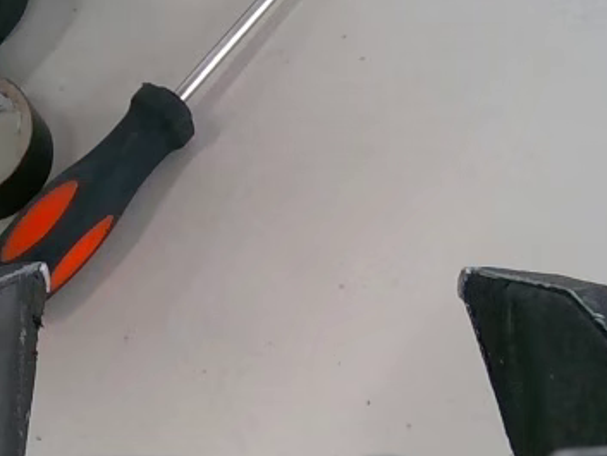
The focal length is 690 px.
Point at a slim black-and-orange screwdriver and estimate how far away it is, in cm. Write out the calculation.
Position in the image: (69, 219)
Edges: (147, 85), (193, 128)
Size in the image = √((193 − 147)² + (128 − 85)²) = 63 px
Actual size ≈ 2.1 cm
Depth = focal length × actual size ÷ size in the image = 690 × 2.1 ÷ 63 = 23.0 cm
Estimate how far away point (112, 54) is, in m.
0.27
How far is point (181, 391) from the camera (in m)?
0.21
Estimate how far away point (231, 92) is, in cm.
25.1
